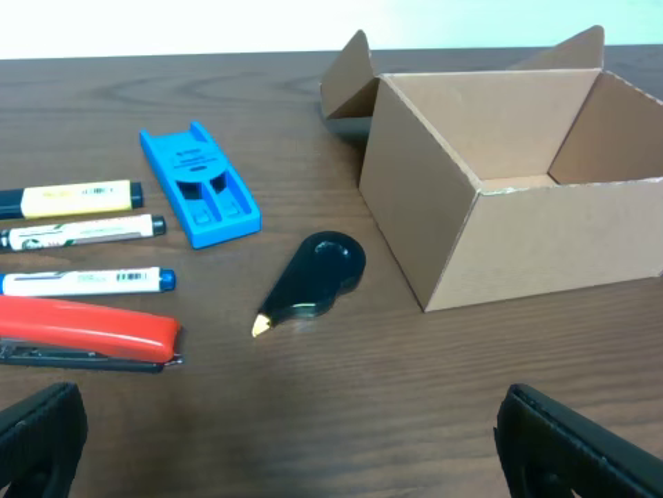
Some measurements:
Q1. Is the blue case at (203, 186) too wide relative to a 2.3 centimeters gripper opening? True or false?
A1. true

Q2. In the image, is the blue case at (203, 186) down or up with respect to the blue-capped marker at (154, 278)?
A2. up

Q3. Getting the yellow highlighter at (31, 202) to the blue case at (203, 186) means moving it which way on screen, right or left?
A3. right

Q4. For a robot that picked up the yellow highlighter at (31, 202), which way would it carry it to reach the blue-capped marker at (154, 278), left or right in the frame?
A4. right

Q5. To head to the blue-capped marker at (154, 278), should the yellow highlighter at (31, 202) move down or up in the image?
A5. down

